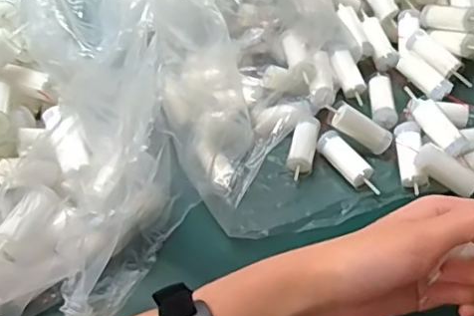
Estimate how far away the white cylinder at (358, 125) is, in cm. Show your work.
Edge pixels: (334, 111), (389, 147)
Physical size: about 5.3 cm
Size in the image = sqrt((389 - 334)^2 + (147 - 111)^2) = 66 px
Focal length: about 560 px
Distance from the camera = focal length * physical size / size in the image = 560 * 5.3 / 66 = 45.0 cm
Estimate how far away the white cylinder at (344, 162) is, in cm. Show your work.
Edge pixels: (321, 135), (380, 194)
Physical size: about 6.6 cm
Size in the image = sqrt((380 - 321)^2 + (194 - 135)^2) = 83 px
Distance from the camera = focal length * physical size / size in the image = 560 * 6.6 / 83 = 44.5 cm
